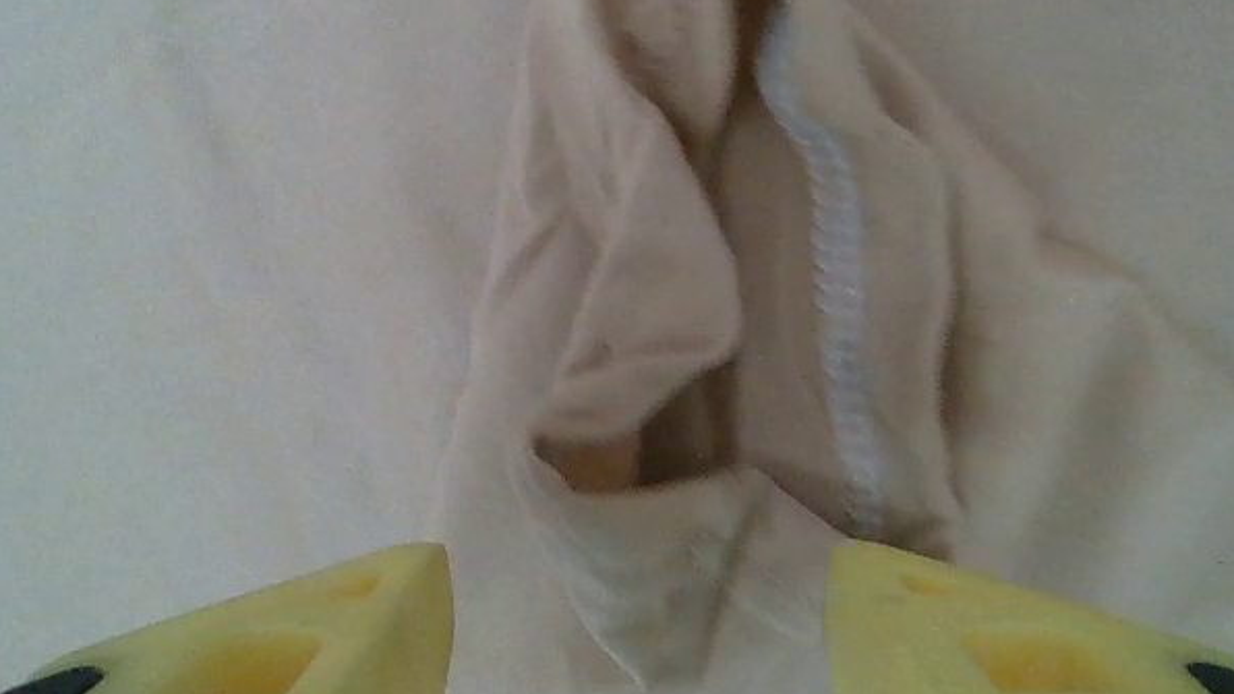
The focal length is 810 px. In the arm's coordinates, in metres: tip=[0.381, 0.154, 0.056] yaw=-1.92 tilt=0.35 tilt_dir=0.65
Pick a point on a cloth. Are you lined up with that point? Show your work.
Cloth: pixel (783, 328)
Where the gripper would land: (661, 530)
Gap right in the image ≈ 0.012 m
Gap up in the image ≈ 0.020 m
Image right, in the arm's axes = (cos(yaw), sin(yaw)) = (cos(-1.92), sin(-1.92)) = (-0.342, -0.940)
Image up, in the arm's axes = (-sin(yaw), cos(yaw)) = (0.940, -0.342)
Move = gap right × image right + gap up × image up = 0.012 × (-0.342, -0.940) + 0.020 × (0.940, -0.342) = (0.015, -0.018) m
Goal = tip + move = (0.381, 0.154) + (0.015, -0.018) = (0.396, 0.136) m
Distance to move = √(0.015² + (-0.018)²) = 0.023 m
Lined up (within 0.02 m)? 0.023 ≥ 0.02, so no
